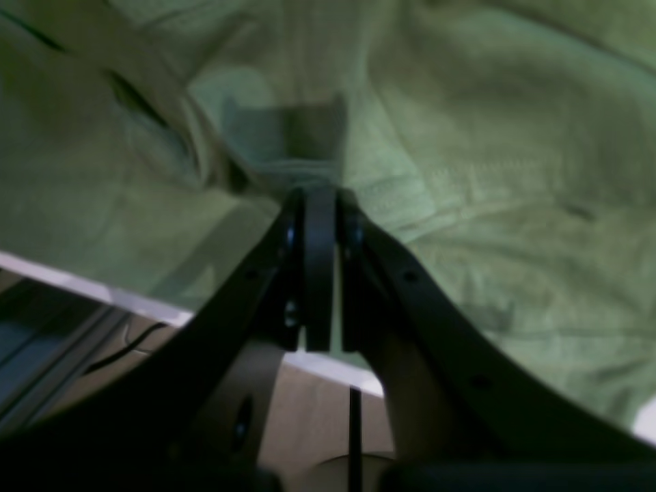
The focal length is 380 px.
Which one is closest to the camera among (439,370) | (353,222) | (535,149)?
(439,370)

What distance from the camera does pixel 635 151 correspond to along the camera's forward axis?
13.6 centimetres

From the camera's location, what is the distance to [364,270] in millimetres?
89

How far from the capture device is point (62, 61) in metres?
0.134

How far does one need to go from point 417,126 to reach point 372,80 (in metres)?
0.023

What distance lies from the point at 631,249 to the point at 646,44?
78 mm

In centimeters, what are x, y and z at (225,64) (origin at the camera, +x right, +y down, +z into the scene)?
(-3.4, -6.0, 12.5)

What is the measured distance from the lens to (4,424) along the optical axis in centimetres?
21.3

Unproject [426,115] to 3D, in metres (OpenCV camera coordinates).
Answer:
(0.035, -0.047, 0.135)

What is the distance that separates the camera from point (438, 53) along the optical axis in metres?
0.125

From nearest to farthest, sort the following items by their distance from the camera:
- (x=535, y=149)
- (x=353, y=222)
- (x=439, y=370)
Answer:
(x=439, y=370)
(x=353, y=222)
(x=535, y=149)

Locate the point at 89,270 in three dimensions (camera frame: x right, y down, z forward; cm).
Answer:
(-10.8, 1.1, 16.9)

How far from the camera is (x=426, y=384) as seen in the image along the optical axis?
6.4 cm

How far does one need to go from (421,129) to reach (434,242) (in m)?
0.046

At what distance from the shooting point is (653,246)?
0.496ft

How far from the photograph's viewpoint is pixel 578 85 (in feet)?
0.418

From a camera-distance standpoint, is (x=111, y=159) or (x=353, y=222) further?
(x=111, y=159)

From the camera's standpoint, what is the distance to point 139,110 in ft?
0.447

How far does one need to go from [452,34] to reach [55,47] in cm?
13.8

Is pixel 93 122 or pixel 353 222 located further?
pixel 93 122

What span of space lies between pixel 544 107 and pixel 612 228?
5.9 centimetres

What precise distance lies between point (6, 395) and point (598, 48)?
0.329 meters

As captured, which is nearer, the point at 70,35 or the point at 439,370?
the point at 439,370
